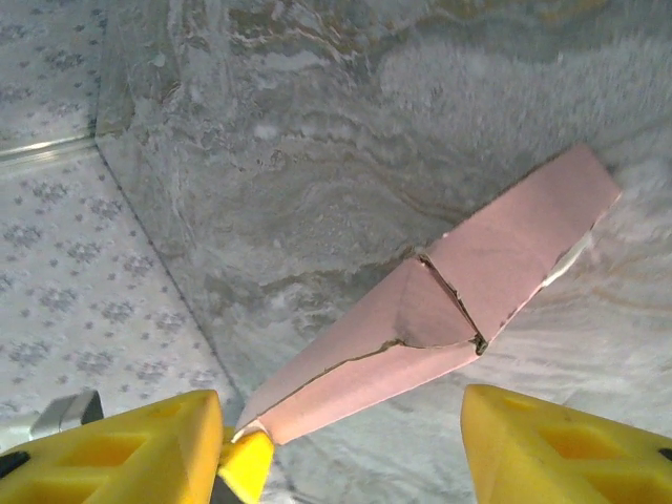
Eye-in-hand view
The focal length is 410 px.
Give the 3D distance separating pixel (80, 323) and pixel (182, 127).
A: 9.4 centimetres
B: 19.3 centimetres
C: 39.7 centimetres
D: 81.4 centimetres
C
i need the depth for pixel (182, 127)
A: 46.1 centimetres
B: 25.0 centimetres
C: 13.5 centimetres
A
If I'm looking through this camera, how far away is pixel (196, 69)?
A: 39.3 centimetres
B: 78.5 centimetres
A
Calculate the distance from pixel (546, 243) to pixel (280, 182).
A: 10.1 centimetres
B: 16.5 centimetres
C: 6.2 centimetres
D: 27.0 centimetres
D
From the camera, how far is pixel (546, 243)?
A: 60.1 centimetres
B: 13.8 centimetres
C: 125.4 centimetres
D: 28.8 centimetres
B
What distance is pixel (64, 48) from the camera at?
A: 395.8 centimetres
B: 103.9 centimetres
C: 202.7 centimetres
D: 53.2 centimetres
D
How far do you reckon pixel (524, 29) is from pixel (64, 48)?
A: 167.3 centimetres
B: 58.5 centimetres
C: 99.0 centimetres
B
